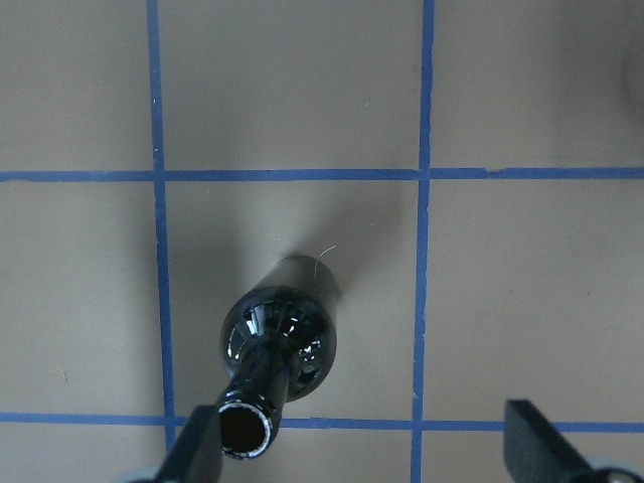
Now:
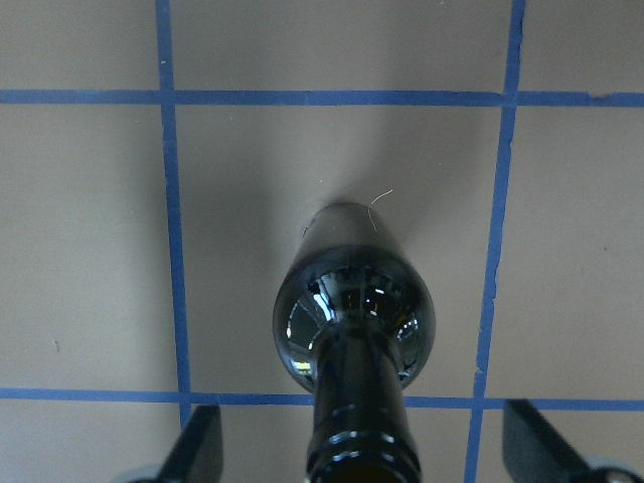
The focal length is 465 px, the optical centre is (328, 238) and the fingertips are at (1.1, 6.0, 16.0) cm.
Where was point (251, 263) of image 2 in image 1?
[224, 305]
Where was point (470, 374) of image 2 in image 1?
[408, 399]
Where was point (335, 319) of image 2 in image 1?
[257, 334]
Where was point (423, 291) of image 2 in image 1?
[327, 322]
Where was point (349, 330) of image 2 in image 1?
[265, 341]
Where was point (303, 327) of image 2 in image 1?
[238, 344]
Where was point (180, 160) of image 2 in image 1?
[168, 224]
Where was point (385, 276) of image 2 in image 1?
[301, 310]
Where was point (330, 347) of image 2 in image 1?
[249, 355]
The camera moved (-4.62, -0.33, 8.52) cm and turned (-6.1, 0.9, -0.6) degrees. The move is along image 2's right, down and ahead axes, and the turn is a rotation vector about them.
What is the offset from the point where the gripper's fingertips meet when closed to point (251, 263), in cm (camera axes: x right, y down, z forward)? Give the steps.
Same point in image 1: (224, 305)
Lens distortion: small
With the camera's turn undone = (224, 305) rotated by (6.1, -0.9, 0.6) degrees = (217, 254)
Disparity in x = 217 − 251 = -34 px
Pixels from centre = 217 − 328 = -111 px
Depth = (focal length × move right − pixels from centre × move ahead) / disparity = (465 × (-4.62) − (-111) × 8.52) / (-34) = (-2148.3 − (-945.72)) / (-34) = -1202.58 / (-34) = 35.4 cm
Right of the camera = (x − centre x) × depth / focal length = (251 − 328) × 35.4 / 465 = -5.9 cm
Down from the camera = (y − centre y) × depth / focal length = (263 − 238) × 35.4 / 465 = 1.9 cm
From the fingertips = (right, down, depth) − fingertips = (-5.9, 1.9, 35.4) − (1.1, 6.0, 16.0) = (-7.0, -4.1, 19.4) cm
Would the fingertips close on that exact spot? no
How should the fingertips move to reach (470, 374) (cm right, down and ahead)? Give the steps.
Same point in image 1: (408, 399)
Lens distortion: small
With the camera's turn undone = (408, 399) rotated by (6.1, -0.9, 0.6) degrees = (397, 346)
Disparity in x = 397 − 470 = -73 px
Pixels from centre = 397 − 328 = 69 px
Depth = (focal length × move right − pixels from centre × move ahead) / disparity = (465 × (-4.62) − 69 × 8.52) / (-73) = (-2148.3 − 587.88) / (-73) = -2736.18 / (-73) = 37.5 cm
Right of the camera = (x − centre x) × depth / focal length = (470 − 328) × 37.5 / 465 = 11.5 cm
Down from the camera = (y − centre y) × depth / focal length = (374 − 238) × 37.5 / 465 = 11.0 cm
From the fingertips = (right, down, depth) − fingertips = (11.5, 11.0, 37.5) − (1.1, 6.0, 16.0) = (10.4, 5.0, 21.5) cm
Would the fingertips close on that exact spot? no
